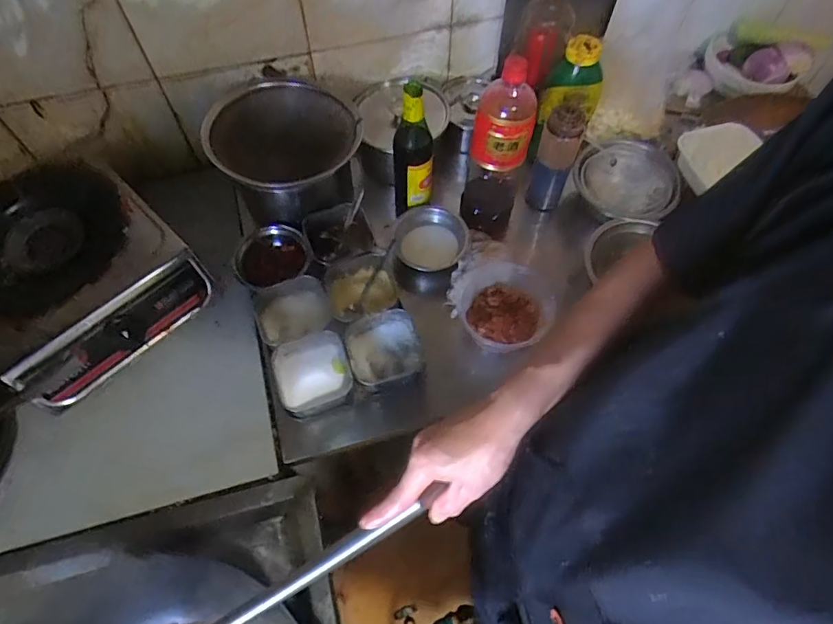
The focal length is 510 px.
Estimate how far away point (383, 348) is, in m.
0.713
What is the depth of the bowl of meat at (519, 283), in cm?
80.2
